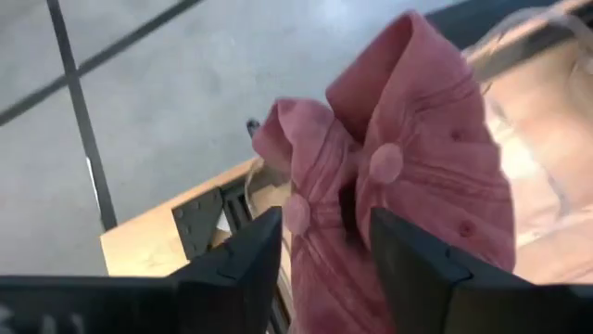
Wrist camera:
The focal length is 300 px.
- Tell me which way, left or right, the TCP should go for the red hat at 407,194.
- Right.
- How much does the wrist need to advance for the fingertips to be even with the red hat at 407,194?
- 0.4 in.
